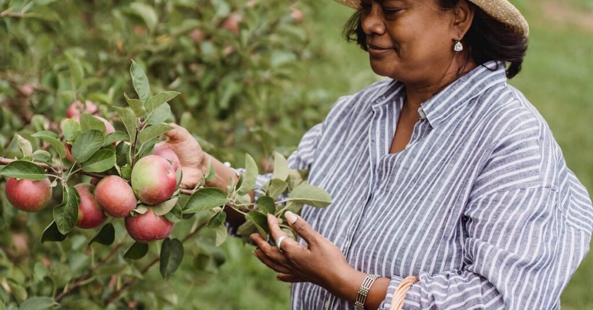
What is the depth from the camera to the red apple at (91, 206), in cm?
131.7
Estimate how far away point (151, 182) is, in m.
1.267
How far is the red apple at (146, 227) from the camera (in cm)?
134.2
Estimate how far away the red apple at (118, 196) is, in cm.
126.0
